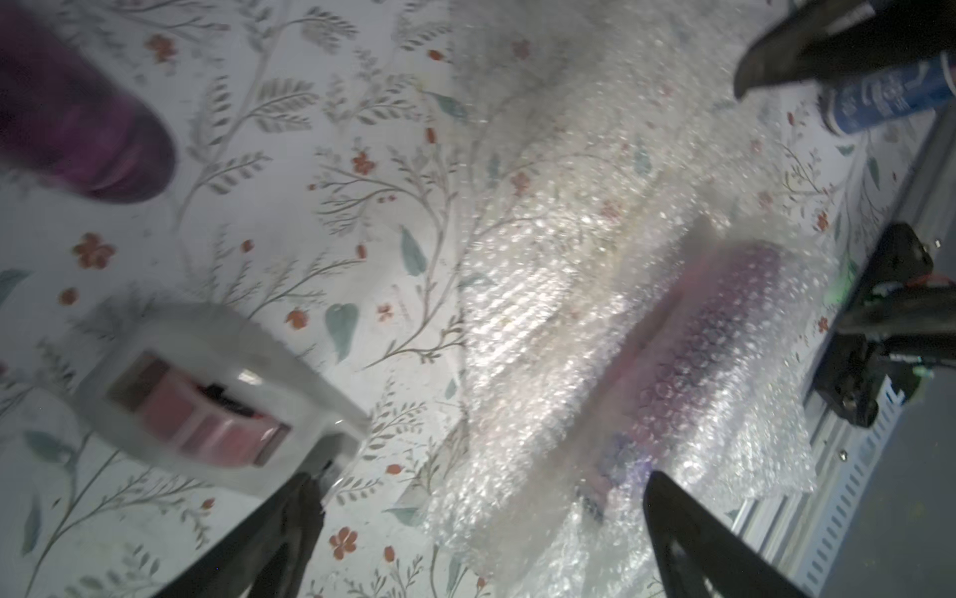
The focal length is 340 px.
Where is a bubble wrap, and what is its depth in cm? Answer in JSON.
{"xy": [639, 287], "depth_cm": 26.4}
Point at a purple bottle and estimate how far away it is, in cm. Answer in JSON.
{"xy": [121, 169], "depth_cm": 16.0}
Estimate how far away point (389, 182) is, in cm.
21.2
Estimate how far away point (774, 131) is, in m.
0.304
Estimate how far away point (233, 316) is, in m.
0.188
